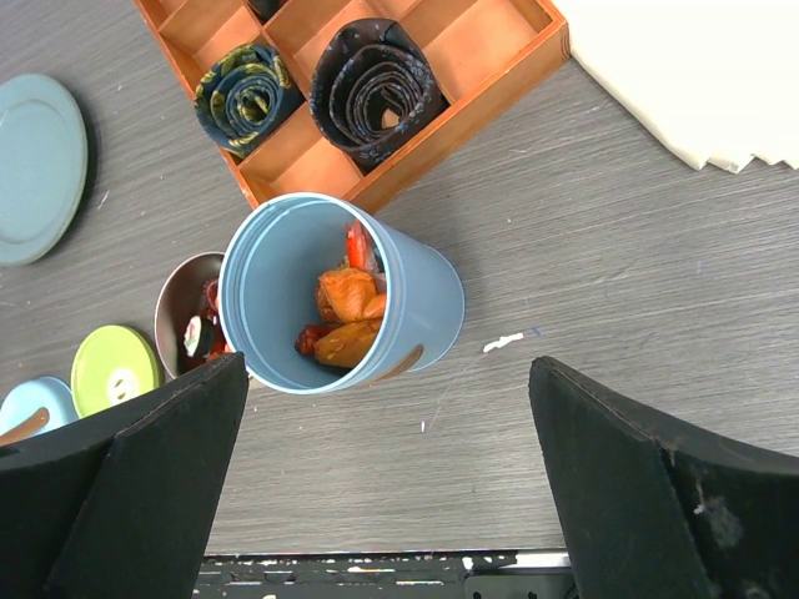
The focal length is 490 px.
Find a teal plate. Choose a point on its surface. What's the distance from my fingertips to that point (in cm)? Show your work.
Where the fingertips would meet: pixel (385, 363), depth ~ 14.9 cm
Teal plate: pixel (43, 130), depth ~ 55.5 cm
Ahead = object depth - fingertip depth = 55.5 - 14.9 = 40.6 cm
Right of the fingertips ~ -39.9 cm
Down from the fingertips ~ -21.8 cm
Straight-line distance = sqrt(ahead**2 + right**2 + down**2) = sqrt(40.6**2 + (-39.9)**2 + (-21.8)**2) = 61.0 cm
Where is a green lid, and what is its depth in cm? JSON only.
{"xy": [115, 367], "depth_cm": 49.3}
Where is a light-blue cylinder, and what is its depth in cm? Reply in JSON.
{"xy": [292, 240], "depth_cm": 30.5}
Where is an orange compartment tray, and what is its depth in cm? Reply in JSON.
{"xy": [490, 49], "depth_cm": 37.9}
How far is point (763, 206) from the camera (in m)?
0.313
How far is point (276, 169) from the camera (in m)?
0.430
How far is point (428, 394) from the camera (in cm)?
38.7
